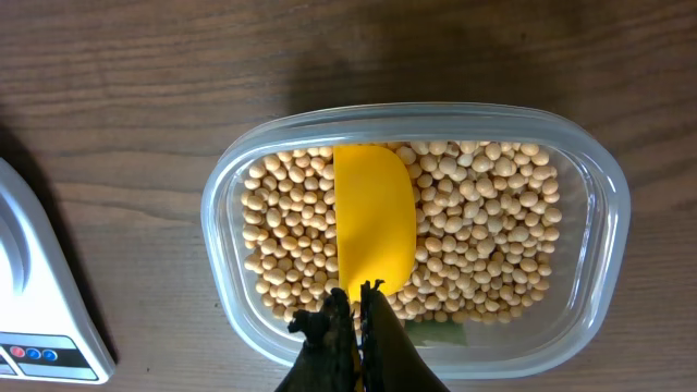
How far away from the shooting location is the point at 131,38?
7.45 inches

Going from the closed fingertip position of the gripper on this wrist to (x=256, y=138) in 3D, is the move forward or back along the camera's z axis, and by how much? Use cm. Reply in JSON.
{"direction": "forward", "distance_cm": 3.4}

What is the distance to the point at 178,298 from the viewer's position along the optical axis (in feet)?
0.85

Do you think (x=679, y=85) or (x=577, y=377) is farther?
(x=577, y=377)

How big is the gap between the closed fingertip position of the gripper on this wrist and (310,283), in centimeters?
7.2

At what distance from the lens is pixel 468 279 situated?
0.539 ft

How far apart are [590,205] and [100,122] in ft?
0.84

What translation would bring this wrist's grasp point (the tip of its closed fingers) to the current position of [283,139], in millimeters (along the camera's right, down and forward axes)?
(-22, -54, 33)

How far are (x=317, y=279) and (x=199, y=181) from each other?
0.346 feet

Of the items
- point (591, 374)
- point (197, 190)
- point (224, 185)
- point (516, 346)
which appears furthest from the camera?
point (591, 374)

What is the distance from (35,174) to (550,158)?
0.30 meters

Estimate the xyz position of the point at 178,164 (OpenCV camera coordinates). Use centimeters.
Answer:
(-10.2, -1.8, 21.5)

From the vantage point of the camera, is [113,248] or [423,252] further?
[113,248]

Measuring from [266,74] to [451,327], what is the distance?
161 millimetres

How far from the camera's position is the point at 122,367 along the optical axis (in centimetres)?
29.5

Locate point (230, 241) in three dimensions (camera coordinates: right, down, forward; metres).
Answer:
(-0.048, 0.020, 0.149)

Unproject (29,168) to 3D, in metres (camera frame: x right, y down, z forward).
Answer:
(-0.205, -0.017, 0.228)

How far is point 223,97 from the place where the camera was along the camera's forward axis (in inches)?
7.74

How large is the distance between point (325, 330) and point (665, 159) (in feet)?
0.69

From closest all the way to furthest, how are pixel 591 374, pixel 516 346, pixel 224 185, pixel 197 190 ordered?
1. pixel 224 185
2. pixel 516 346
3. pixel 197 190
4. pixel 591 374

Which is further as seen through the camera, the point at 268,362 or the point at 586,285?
the point at 268,362

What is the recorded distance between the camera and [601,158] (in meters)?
0.12

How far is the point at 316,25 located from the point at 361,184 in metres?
0.10

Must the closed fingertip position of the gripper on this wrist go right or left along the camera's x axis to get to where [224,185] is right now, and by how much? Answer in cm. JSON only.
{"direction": "left", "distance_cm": 4.6}

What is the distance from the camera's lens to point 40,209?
22.8 cm

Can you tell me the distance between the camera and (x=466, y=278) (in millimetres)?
164

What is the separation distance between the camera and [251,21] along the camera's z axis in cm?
18.0
